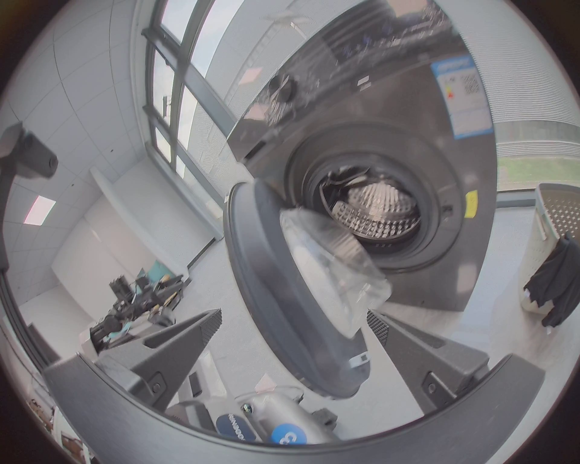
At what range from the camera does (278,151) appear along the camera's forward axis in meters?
0.352

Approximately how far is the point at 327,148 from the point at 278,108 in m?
0.127

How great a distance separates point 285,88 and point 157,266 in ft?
12.011

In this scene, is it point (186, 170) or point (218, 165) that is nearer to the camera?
point (218, 165)

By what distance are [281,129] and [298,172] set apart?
11.4 centimetres

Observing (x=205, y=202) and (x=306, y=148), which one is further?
(x=205, y=202)

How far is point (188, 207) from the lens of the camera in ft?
10.343

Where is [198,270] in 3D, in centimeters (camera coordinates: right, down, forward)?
(-178.6, 74.9, 275.3)

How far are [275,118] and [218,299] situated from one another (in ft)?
5.395

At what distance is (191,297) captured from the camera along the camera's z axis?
6.291 feet

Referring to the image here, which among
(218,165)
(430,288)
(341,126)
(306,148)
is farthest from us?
(218,165)

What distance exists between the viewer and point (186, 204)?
312.3 cm

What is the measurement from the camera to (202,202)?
10.320 ft

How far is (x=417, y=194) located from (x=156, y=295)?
2.104 ft

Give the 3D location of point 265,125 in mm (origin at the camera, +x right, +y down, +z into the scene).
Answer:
(-55, -236, 306)

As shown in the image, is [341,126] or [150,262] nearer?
[341,126]

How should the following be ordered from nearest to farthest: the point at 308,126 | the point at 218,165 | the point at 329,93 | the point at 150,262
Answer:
the point at 329,93
the point at 308,126
the point at 218,165
the point at 150,262

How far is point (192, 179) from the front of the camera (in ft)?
9.150

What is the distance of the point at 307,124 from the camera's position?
0.261 metres

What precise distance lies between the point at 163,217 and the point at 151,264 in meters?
1.015

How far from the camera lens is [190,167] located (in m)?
2.151

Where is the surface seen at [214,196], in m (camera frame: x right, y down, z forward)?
(-1.275, -0.598, 2.450)

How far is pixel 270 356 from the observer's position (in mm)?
684
